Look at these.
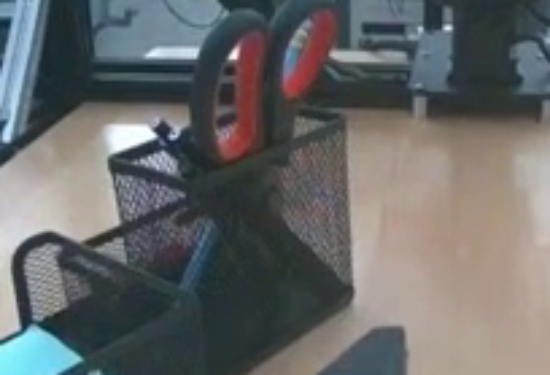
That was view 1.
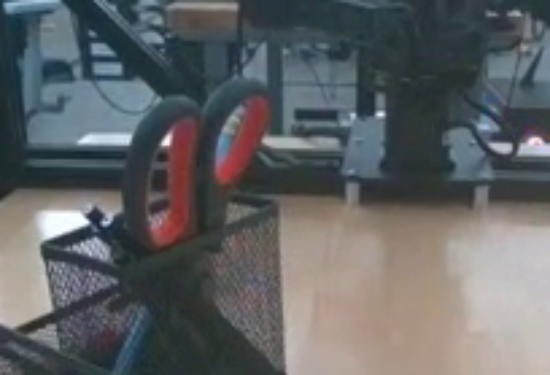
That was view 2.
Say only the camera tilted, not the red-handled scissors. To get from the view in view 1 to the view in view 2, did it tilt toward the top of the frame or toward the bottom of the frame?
toward the top of the frame

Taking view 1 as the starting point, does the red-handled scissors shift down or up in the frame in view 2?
down

